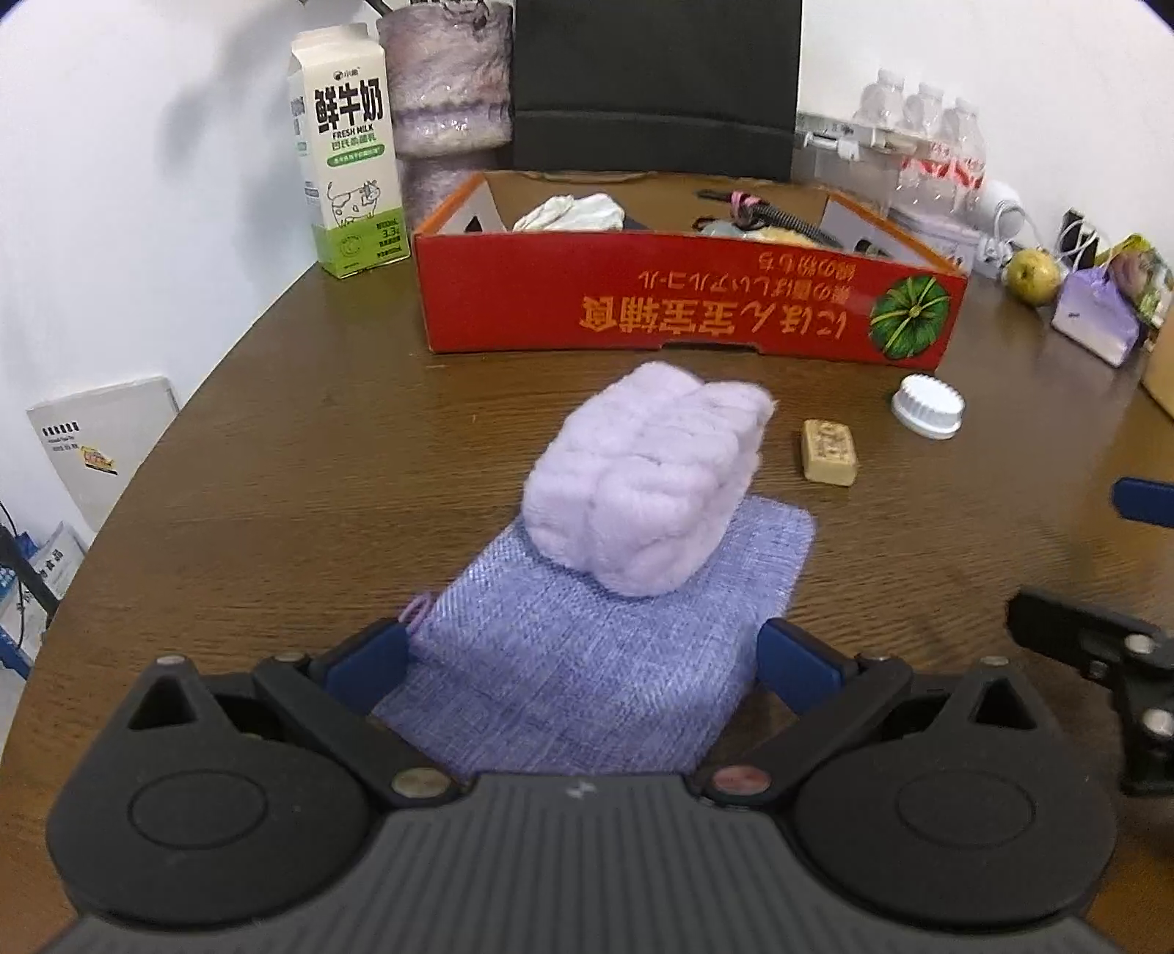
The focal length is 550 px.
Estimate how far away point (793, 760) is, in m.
0.063
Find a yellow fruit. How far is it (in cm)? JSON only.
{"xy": [1025, 279], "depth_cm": 43.4}
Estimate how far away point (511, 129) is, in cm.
40.7
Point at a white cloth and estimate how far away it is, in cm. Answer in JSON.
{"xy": [637, 488], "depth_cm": 14.5}
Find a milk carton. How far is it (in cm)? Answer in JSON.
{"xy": [340, 104], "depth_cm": 32.4}
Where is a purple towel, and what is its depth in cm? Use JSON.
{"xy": [536, 671], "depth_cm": 14.6}
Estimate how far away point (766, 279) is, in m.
0.265
